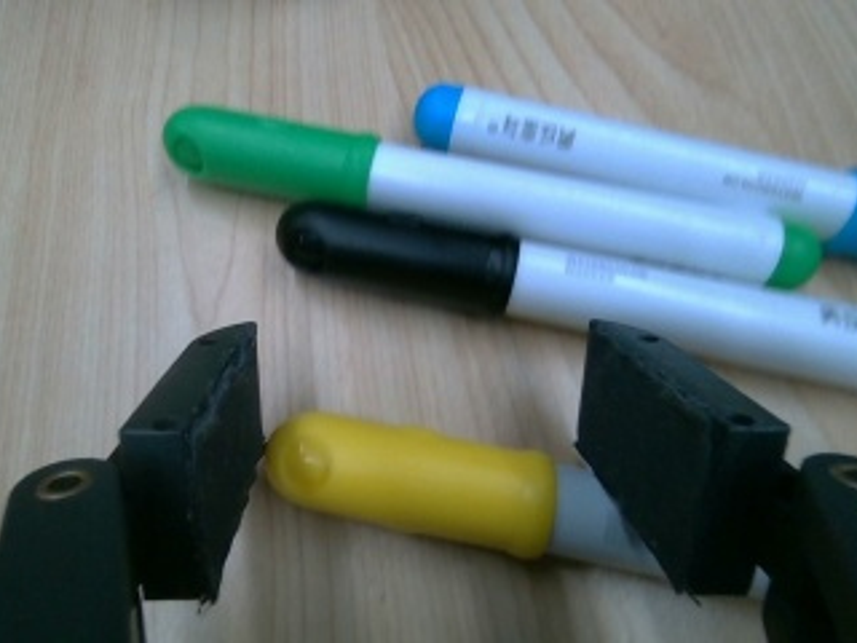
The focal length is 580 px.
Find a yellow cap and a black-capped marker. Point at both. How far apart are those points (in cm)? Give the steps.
Yellow cap: pixel (413, 486), depth: about 9.5 cm
Black-capped marker: pixel (553, 279), depth: about 10.6 cm
Difference across the image: about 4.3 cm
Depth difference = 10.6 - 9.5 = 1.1 cm
Straight-line distance = sqrt(difference across the image^2 + depth difference^2) = sqrt(4.3^2 + 1.1^2) = 4.4 cm
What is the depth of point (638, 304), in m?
0.105
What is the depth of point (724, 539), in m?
0.065
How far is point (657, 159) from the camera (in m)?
0.118
